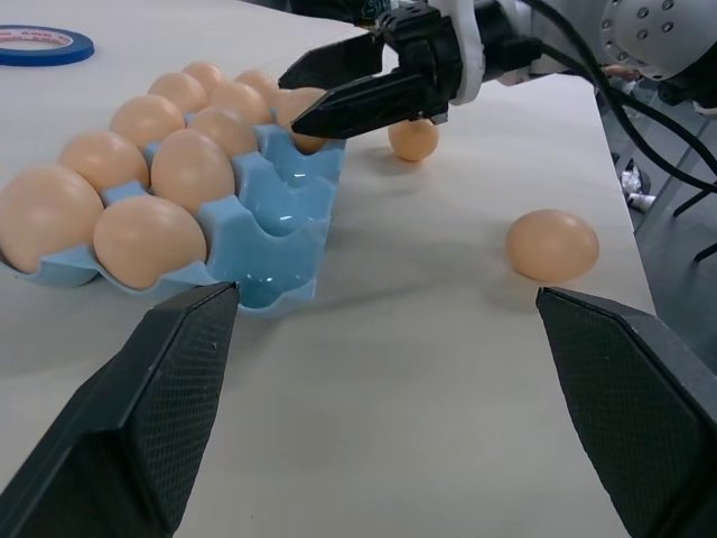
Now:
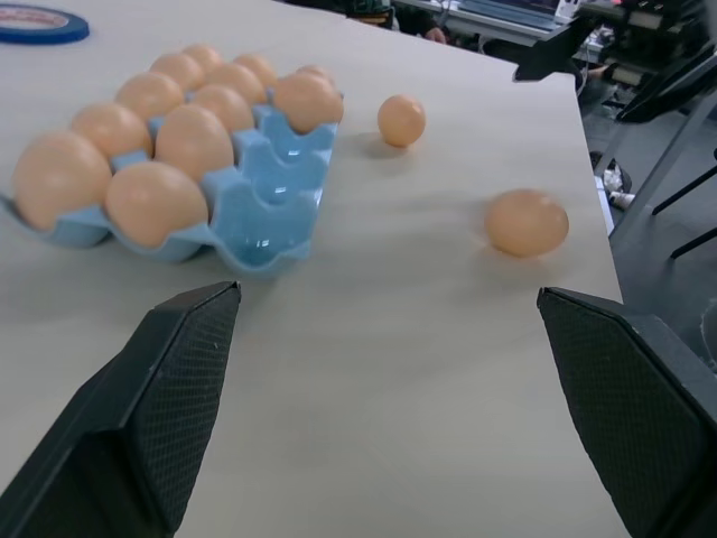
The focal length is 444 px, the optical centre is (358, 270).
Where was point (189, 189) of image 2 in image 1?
[184, 225]
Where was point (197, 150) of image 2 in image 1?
[194, 179]
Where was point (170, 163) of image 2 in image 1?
[164, 195]
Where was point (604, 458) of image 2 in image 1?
on the gripper
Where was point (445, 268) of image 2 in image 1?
[464, 297]
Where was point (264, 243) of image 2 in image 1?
[267, 279]
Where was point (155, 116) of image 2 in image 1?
[151, 141]
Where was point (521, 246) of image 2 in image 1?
[548, 272]
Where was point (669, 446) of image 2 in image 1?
on the gripper
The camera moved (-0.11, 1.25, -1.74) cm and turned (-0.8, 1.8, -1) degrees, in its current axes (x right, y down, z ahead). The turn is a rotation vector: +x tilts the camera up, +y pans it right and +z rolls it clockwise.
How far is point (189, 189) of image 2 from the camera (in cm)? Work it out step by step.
Match in image 1: (184, 225)
Lens distortion: small
Corrected for the turn = (184, 225) rotated by (0.8, -1.8, 1) degrees = (168, 215)
Disparity in y = 215 - 189 = 26 px
Pixels from centre = 215 - 270 = -55 px
Depth = (focal length · move down - pixels from centre · move ahead) / disparity = (444 · 1.25 - (-55) · (-1.74)) / 26 = (555 - 95.7) / 26 = 459.3 / 26 = 17.7 cm
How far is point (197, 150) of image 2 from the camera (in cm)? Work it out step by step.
Match in image 1: (194, 179)
Lens distortion: small
Corrected for the turn = (194, 179) rotated by (0.8, -1.8, 1) degrees = (179, 168)
Disparity in x = 179 - 197 = -18 px
Pixels from centre = 179 - 358 = -179 px
Depth = (focal length · move right - pixels from centre · move ahead) / disparity = (444 · (-0.11) - (-179) · (-1.74)) / (-18) = (-48.84 - 311.46) / (-18) = -360.3 / (-18) = 20.0 cm
